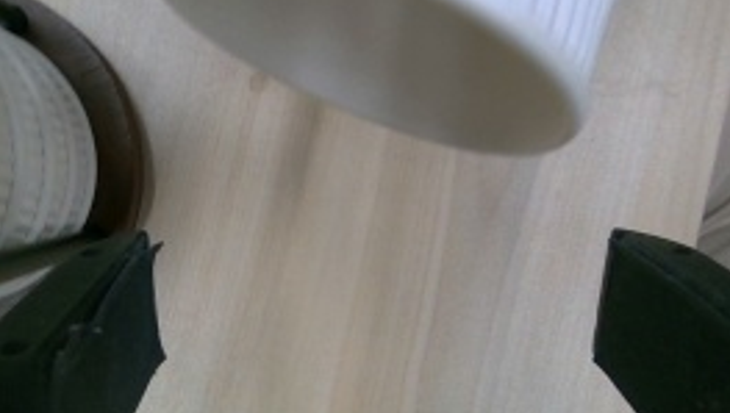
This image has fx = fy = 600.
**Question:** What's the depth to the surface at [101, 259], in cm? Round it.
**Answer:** 8 centimeters

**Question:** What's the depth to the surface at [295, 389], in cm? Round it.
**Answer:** 19 centimeters

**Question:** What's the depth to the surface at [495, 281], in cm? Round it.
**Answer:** 20 centimeters

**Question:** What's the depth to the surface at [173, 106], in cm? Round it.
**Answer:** 18 centimeters

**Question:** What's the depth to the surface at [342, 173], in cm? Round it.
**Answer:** 19 centimeters

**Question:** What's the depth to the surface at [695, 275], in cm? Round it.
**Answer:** 7 centimeters

